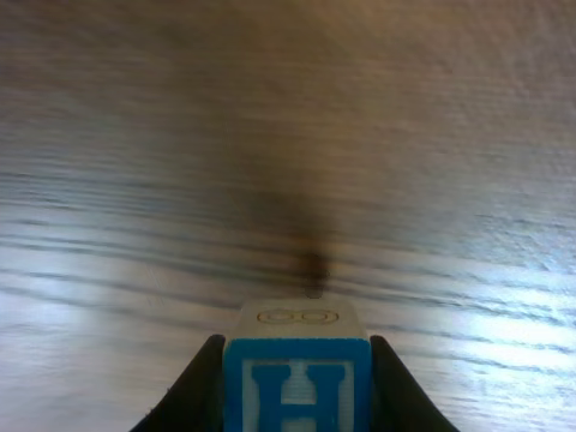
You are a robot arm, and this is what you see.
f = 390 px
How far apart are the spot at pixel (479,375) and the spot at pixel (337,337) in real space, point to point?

~8.1 cm.

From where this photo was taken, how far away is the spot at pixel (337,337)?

~7.8 cm.

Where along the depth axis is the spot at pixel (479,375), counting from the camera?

~13.0 cm.

